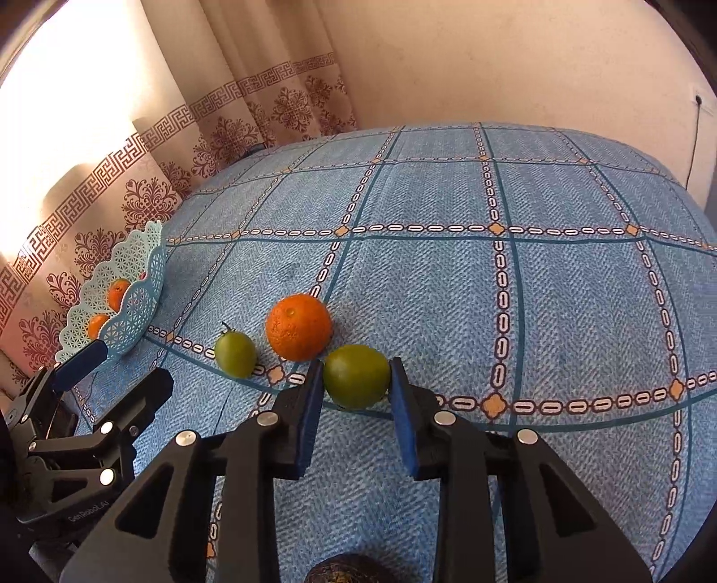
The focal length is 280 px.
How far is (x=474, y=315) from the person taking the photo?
0.150m

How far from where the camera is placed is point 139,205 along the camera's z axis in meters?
0.365

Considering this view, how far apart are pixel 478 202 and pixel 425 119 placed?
891 millimetres

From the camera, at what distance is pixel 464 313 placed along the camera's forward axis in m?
0.152

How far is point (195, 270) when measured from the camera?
0.265 metres

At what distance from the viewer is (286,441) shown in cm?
7.3

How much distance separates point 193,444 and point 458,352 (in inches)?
5.09

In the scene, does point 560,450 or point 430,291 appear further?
point 430,291

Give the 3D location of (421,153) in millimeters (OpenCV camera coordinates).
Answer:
(79, -171, 295)

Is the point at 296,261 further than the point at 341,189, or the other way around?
the point at 341,189

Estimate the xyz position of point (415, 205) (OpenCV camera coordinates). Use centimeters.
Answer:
(5.1, -7.8, 22.6)

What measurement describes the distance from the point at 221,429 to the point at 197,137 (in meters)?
0.553

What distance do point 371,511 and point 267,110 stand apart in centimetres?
82.8

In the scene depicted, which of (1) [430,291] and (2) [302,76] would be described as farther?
(2) [302,76]

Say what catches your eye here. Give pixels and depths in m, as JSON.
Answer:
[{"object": "green fruit", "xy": [356, 376], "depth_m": 0.110}, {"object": "small green tomato", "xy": [235, 355], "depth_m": 0.154}]

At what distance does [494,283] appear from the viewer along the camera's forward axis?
159 mm

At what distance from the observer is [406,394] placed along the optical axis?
0.302ft

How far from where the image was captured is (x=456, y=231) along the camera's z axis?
0.641ft
